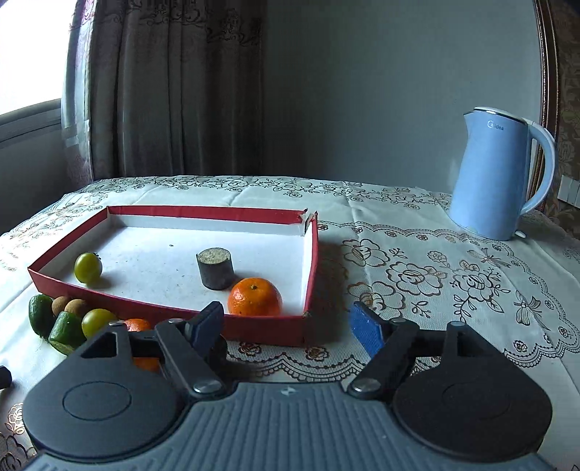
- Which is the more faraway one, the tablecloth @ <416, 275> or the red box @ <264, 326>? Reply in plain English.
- The tablecloth is farther.
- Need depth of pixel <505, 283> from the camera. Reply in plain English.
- 261 millimeters.
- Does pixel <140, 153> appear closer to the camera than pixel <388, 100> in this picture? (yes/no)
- Yes.
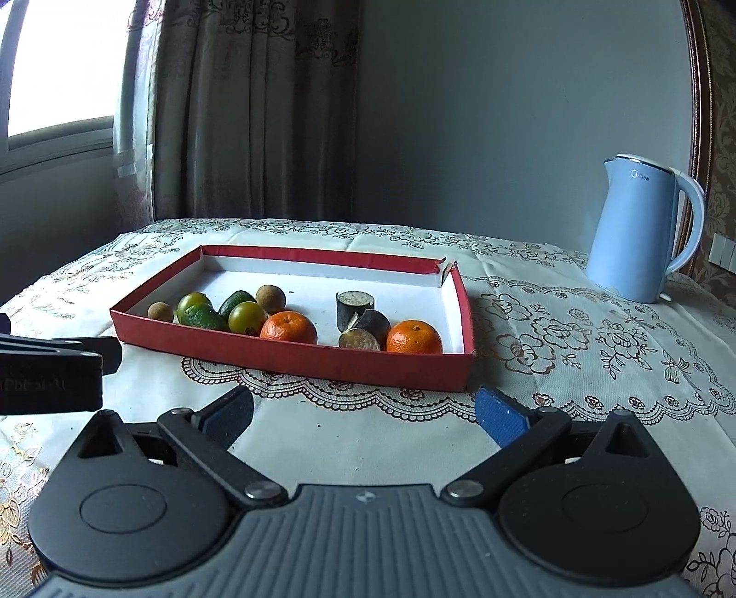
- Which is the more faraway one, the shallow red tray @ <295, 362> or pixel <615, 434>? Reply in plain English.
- The shallow red tray @ <295, 362> is farther.
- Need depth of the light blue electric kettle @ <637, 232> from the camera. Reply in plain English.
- 400 millimeters.
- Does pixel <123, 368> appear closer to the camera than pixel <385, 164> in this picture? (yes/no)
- Yes.
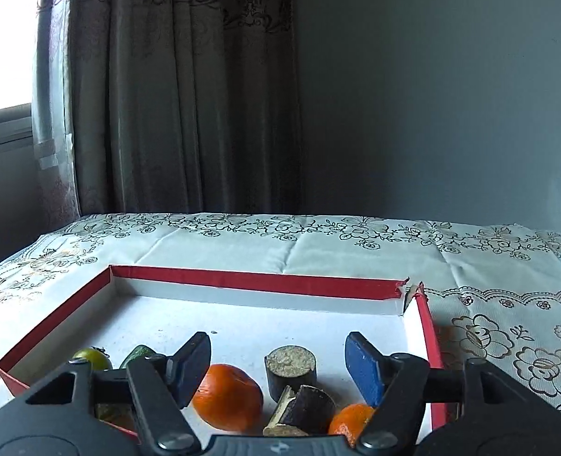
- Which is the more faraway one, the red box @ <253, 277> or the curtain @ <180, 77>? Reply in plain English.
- The curtain is farther.
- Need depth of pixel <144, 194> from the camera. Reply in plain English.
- 785 millimeters.
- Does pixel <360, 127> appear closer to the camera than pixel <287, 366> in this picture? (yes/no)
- No.
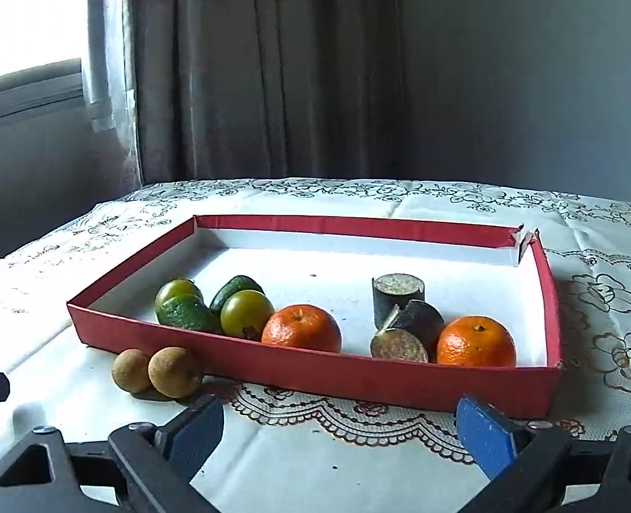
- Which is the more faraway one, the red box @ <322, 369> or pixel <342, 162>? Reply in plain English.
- Pixel <342, 162> is farther.
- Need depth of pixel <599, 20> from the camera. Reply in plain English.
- 803 millimeters.
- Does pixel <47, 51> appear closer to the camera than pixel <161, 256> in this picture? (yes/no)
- No.
